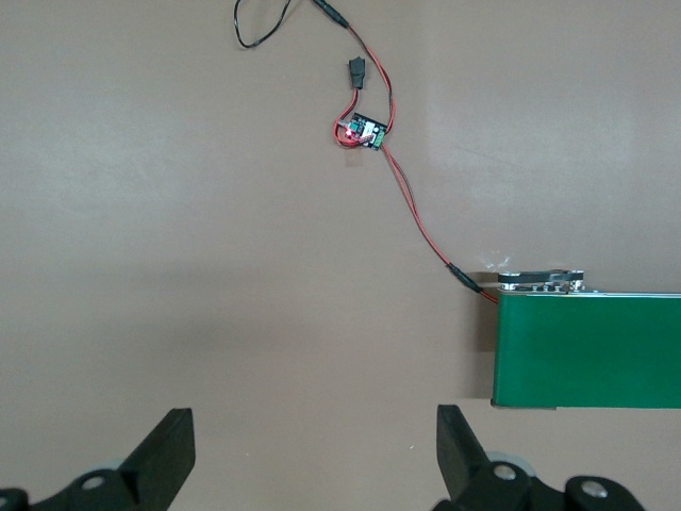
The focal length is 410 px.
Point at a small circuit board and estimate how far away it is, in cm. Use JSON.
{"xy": [363, 127], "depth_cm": 55.1}
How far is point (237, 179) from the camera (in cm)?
57.3
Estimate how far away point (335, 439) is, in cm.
62.1
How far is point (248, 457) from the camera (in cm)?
62.7
